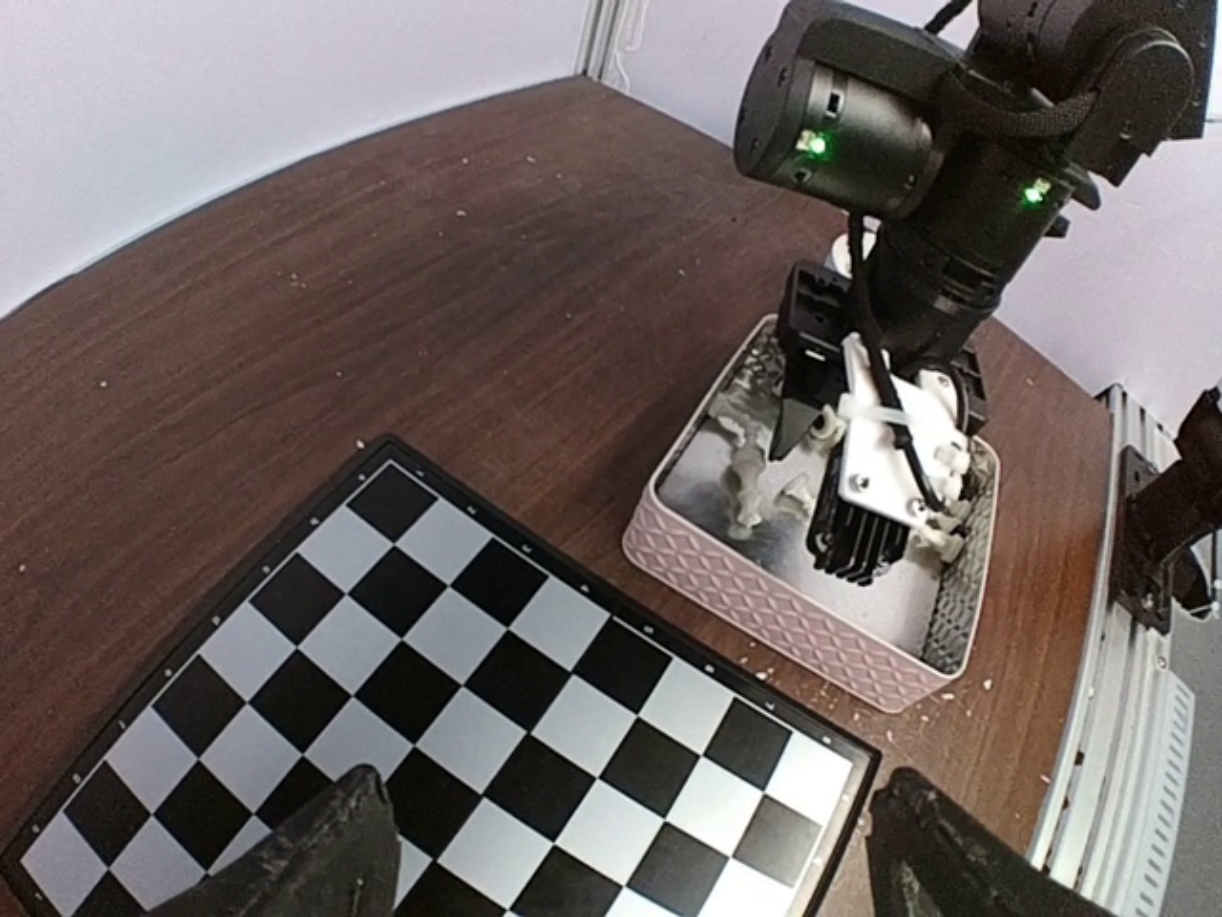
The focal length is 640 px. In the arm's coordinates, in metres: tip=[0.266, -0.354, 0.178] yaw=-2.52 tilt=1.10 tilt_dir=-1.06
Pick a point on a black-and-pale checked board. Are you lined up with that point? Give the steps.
Black-and-pale checked board: at (579, 765)
Going straight down, the gripper lands at: (549, 863)
Gap right in the image ≈ 0.009 m
Gap up in the image ≈ 0.040 m
Image right, in the arm's axes = (cos(yaw), sin(yaw)) = (cos(-2.52), sin(-2.52)) = (-0.813, -0.582)
Image up, in the arm's axes = (-sin(yaw), cos(yaw)) = (0.582, -0.813)
Move = gap right × image right + gap up × image up = 0.009 × (-0.813, -0.582) + 0.040 × (0.582, -0.813) = (0.016, -0.038) m
New position = tip + move = (0.266, -0.354) + (0.016, -0.038) = (0.282, -0.392) m
Length of the move = √(0.016² + (-0.038)²) = 0.041 m
Lined up (within 0.02 m)? 0.041 ≥ 0.02, so no
